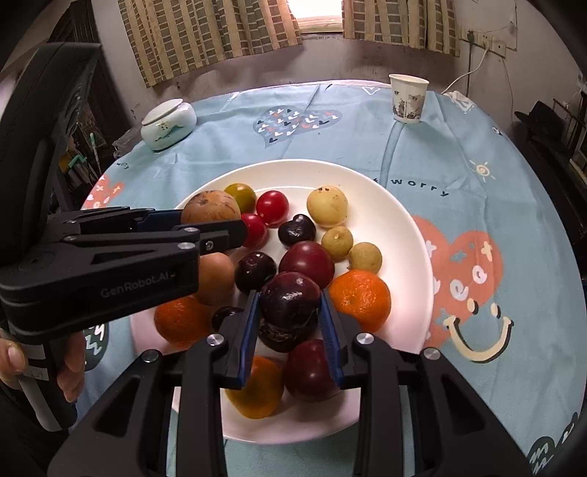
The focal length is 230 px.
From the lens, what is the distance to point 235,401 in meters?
0.11

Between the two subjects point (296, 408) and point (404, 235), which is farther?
point (404, 235)

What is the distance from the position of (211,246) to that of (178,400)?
0.10 m

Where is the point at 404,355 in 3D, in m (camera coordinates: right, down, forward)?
(0.046, 0.046, 0.073)

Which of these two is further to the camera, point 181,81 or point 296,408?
point 181,81

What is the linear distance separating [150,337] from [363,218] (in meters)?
0.22

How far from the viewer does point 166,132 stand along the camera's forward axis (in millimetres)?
386

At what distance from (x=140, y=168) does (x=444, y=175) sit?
55.1cm

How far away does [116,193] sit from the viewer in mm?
353

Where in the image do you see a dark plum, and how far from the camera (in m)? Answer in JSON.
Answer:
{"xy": [290, 299], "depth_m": 0.108}

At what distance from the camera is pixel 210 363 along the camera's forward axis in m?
0.07

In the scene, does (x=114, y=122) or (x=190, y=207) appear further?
(x=114, y=122)

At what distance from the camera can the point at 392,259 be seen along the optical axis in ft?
0.56

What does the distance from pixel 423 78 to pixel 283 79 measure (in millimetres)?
657

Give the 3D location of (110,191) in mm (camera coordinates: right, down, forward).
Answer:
(-387, -104, 363)

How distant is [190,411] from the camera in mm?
44

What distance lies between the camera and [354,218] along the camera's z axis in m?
0.20

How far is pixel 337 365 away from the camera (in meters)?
0.07
